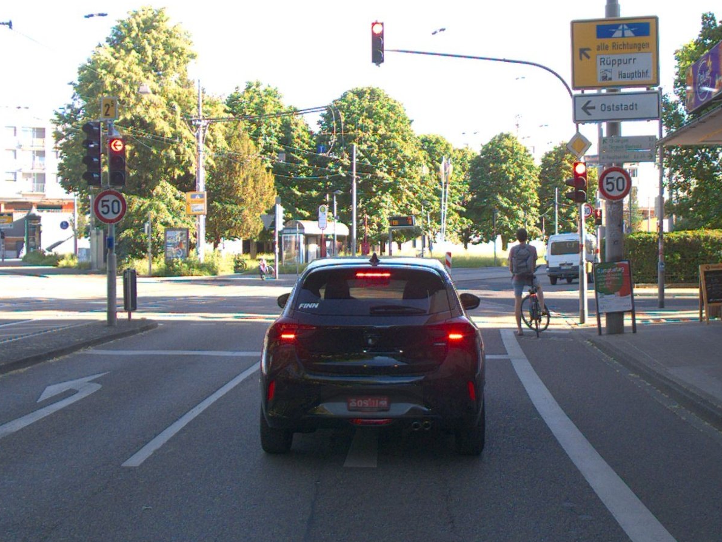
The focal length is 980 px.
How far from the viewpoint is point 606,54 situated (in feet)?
56.7

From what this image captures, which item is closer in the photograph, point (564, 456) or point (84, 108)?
point (564, 456)

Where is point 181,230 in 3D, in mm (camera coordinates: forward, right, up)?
(56576, -10246, 2189)

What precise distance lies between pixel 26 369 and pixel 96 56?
50.7 metres

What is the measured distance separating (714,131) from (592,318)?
20.3ft

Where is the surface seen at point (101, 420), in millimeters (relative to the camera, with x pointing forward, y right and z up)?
(8782, -2285, -1259)

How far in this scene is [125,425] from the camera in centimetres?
867

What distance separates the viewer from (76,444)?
7783 millimetres

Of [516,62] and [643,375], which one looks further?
[516,62]

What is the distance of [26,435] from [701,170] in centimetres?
3601

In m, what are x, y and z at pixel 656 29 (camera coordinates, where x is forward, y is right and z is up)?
(17.10, 5.25, 4.08)

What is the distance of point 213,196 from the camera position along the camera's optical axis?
68602 millimetres

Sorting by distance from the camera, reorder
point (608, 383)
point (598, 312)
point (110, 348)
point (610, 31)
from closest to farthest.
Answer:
point (608, 383), point (110, 348), point (610, 31), point (598, 312)

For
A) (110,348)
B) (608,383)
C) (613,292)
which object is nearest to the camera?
(608,383)

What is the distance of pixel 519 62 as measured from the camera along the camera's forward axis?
20.5 metres

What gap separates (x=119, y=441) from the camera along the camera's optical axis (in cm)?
787

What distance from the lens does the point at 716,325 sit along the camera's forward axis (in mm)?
17198

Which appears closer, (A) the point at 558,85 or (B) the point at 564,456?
(B) the point at 564,456

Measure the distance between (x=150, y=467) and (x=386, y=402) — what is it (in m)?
1.72

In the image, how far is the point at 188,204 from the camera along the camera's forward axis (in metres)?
56.2

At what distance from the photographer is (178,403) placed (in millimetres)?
9720

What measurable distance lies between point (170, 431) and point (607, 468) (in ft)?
11.6

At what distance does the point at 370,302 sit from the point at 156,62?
5623cm
